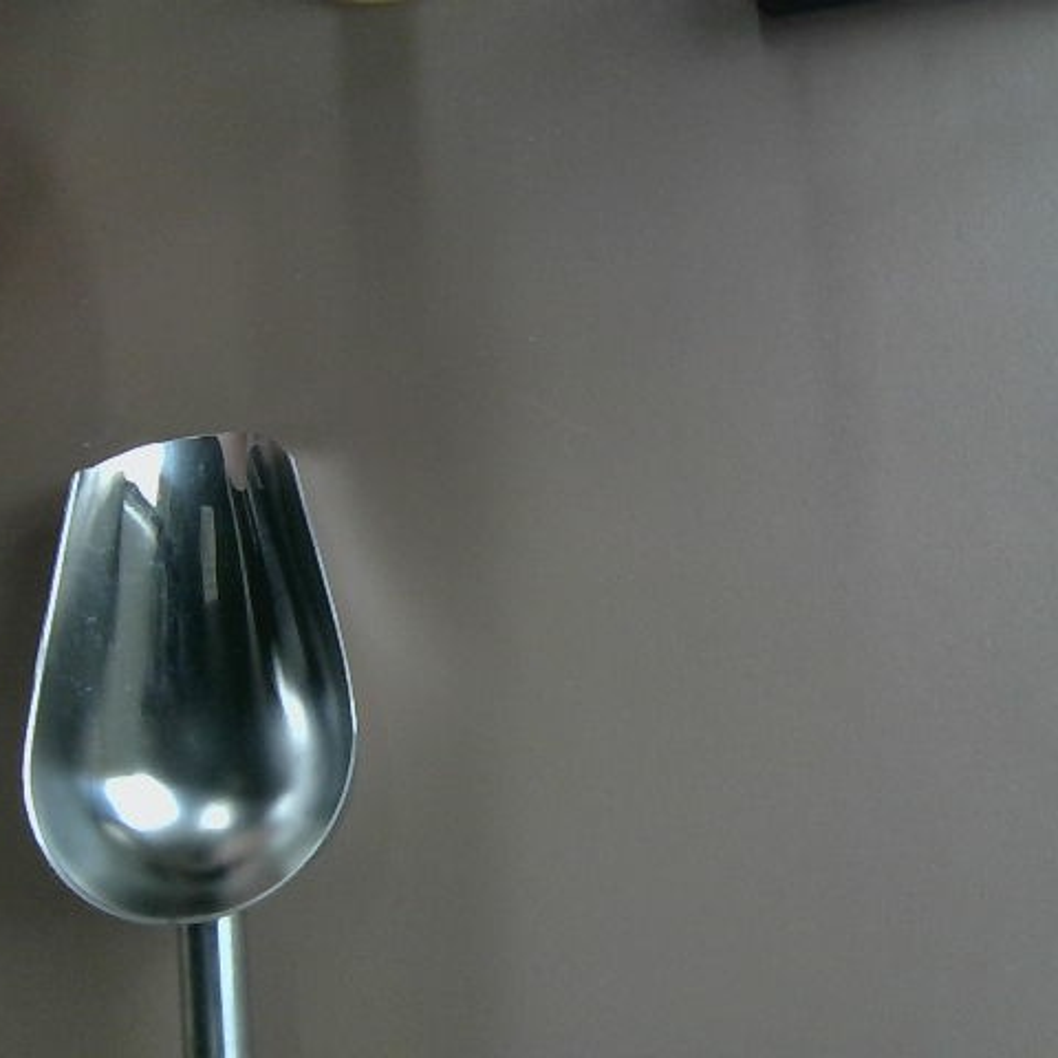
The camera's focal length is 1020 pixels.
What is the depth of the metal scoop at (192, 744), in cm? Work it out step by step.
Real size ≈ 9.8 cm
Opposite edges: (27, 722), (354, 767)
Apparent size = √((354 − 27)² + (767 − 722)²) = 330 px
Depth = focal length × real size / apparent size = 1020 × 9.8 / 330 = 30.3 cm
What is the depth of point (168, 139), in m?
0.339
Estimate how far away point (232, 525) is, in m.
0.320
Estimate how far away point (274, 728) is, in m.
0.309
